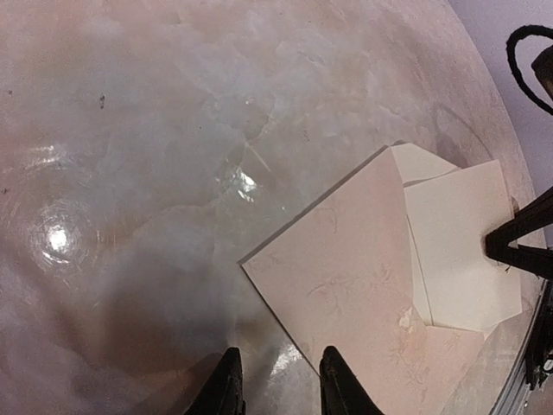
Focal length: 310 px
The cream letter at (462, 251) vs. the pale pinkish envelope at (346, 277) — which is nearer the gripper? Answer: The pale pinkish envelope.
